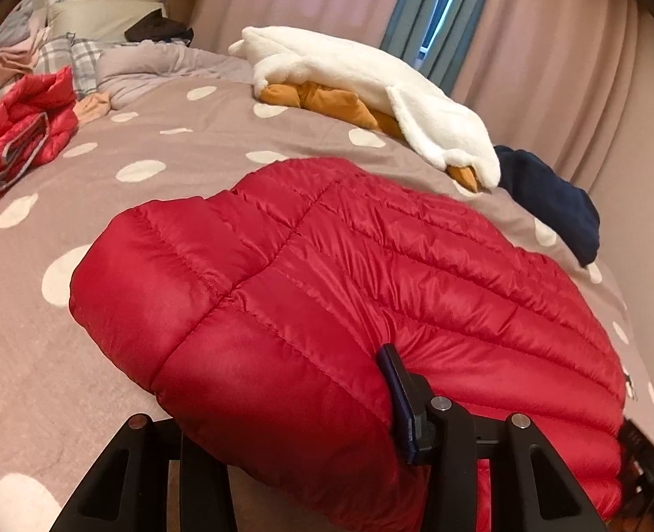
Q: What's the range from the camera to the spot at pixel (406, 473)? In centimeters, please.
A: 6.6 cm.
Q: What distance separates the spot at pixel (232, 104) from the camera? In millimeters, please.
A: 477 mm from the camera.
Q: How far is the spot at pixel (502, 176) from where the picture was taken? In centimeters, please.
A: Around 48.2 cm.
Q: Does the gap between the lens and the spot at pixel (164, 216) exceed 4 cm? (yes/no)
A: yes
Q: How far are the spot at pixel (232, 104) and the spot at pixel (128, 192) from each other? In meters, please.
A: That's roughly 0.342 m.
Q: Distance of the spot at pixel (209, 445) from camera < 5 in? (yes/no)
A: yes
